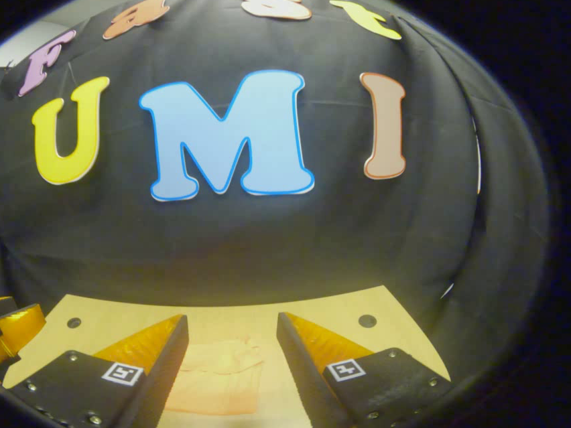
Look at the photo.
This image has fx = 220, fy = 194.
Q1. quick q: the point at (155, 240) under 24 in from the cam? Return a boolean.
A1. True

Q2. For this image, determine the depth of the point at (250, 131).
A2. 16.6 in.

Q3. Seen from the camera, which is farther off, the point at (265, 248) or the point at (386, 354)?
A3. The point at (265, 248).

